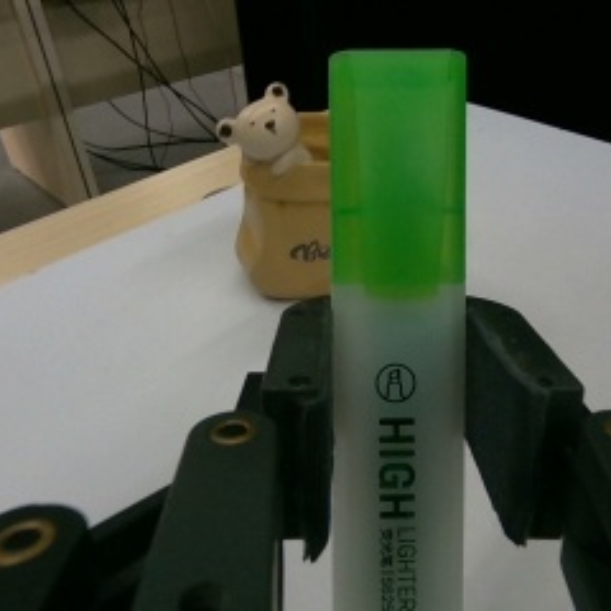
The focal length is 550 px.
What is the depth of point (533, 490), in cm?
7.5
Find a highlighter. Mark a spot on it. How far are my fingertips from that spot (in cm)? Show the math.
Where the fingertips would meet: at (398, 342), depth ~ 11.4 cm
Highlighter: at (398, 98), depth ~ 8.5 cm
Ahead = object depth - fingertip depth = 8.5 - 11.4 = -2.9 cm
Right of the fingertips ~ -0.2 cm
Down from the fingertips ~ -3.9 cm
Total distance = sqrt(ahead**2 + right**2 + down**2) = sqrt((-2.9)**2 + (-0.2)**2 + (-3.9)**2) = 4.9 cm
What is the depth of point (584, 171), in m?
0.430
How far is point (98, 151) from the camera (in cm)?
218.0
